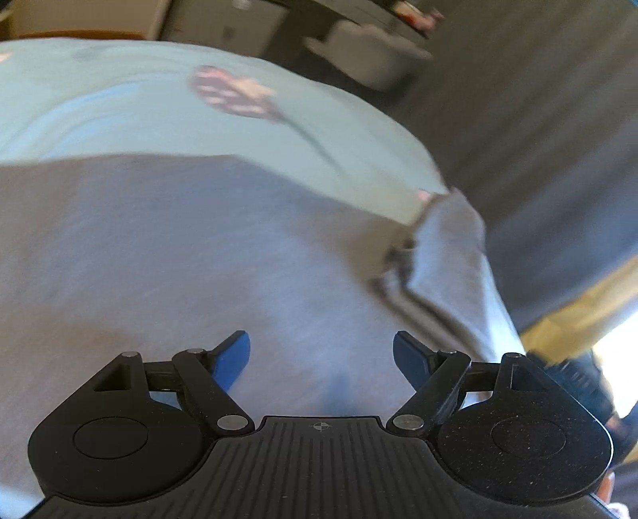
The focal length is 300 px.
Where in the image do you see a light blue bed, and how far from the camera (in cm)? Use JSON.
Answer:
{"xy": [132, 116], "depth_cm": 22.3}

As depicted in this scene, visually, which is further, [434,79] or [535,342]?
[434,79]

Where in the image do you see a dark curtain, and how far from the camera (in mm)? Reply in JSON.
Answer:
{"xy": [538, 132], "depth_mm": 782}

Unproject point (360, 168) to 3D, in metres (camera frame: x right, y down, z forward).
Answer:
(0.056, -0.125, 0.383)

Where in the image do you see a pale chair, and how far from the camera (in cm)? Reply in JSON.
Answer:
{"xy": [371, 52], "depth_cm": 98.9}

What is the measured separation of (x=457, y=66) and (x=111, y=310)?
1514 mm

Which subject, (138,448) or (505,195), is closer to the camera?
(138,448)

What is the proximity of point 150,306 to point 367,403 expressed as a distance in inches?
6.61

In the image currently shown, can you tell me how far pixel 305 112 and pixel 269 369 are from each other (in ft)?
1.17

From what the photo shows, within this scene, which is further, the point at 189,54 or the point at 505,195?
the point at 505,195

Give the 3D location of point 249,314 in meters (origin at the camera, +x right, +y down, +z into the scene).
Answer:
(-0.044, 0.033, 0.183)

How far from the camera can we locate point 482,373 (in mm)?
84

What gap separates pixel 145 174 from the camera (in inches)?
6.52

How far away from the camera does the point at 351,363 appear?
0.722ft

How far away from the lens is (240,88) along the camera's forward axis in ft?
1.12

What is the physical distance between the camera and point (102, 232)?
134mm

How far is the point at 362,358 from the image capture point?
0.23 meters

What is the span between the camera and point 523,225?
0.86m

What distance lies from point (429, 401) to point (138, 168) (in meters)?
0.20

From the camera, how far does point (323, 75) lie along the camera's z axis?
121.6 cm
